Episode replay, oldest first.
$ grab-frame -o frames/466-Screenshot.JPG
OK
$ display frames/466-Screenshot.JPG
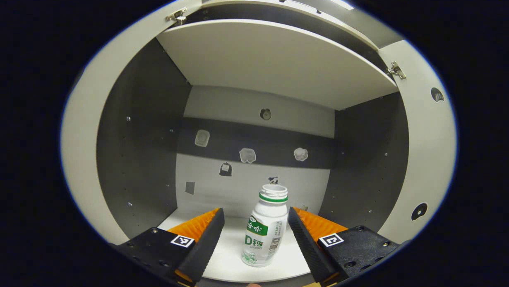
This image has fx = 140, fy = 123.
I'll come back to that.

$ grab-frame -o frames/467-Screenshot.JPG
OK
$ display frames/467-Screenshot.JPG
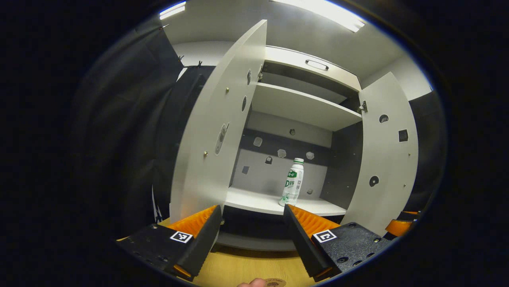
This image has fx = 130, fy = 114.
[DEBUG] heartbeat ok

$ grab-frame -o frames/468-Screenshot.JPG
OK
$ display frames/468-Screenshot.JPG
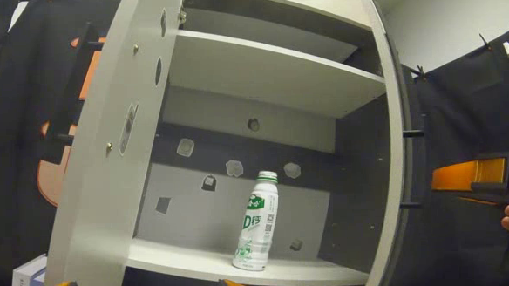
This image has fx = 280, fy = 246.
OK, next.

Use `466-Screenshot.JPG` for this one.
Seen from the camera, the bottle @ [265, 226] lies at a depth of 13.9 cm.
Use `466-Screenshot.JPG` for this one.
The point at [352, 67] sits 15.6 cm from the camera.
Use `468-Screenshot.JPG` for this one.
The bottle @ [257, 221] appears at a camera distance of 48.6 cm.
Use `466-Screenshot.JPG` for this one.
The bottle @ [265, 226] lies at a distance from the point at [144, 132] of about 26.1 cm.
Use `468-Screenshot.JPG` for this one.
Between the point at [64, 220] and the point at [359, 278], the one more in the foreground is the point at [64, 220].
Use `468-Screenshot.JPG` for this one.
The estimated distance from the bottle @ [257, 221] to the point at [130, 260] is 23.2 cm.
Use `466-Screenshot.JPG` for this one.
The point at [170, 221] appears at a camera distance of 25.4 cm.
